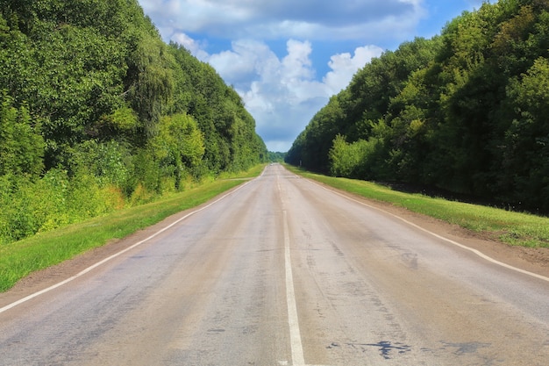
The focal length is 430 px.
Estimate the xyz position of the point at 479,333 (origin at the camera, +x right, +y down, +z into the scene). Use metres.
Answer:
(2.50, 1.83, 5.31)

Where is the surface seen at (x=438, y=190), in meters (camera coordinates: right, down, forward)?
(17.42, 0.75, 46.31)

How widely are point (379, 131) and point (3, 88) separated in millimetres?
56408

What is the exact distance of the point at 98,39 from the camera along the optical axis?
2650cm

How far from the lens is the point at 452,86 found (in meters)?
39.7

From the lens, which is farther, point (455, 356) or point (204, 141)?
point (204, 141)

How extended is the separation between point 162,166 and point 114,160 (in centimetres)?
1286

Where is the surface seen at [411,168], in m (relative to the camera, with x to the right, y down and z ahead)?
(16.38, -1.78, 51.91)

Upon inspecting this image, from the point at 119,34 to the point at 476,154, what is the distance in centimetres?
3004

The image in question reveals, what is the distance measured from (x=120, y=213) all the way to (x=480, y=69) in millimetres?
30433

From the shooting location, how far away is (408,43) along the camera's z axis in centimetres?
7775

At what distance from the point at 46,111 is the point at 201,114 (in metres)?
46.4

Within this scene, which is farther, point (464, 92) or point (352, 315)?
point (464, 92)

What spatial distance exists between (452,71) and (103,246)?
40301mm

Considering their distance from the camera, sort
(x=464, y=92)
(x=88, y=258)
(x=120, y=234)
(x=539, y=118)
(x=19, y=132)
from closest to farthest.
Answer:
(x=88, y=258)
(x=120, y=234)
(x=19, y=132)
(x=539, y=118)
(x=464, y=92)

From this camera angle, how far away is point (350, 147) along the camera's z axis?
245 feet

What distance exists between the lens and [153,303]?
704 cm

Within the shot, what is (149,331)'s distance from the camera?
5684mm

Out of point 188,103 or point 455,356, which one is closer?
point 455,356

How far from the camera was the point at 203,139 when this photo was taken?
223 feet

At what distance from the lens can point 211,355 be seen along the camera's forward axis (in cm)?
481

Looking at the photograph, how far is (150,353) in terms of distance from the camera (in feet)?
16.2

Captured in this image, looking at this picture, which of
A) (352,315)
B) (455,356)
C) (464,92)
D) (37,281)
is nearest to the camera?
(455,356)
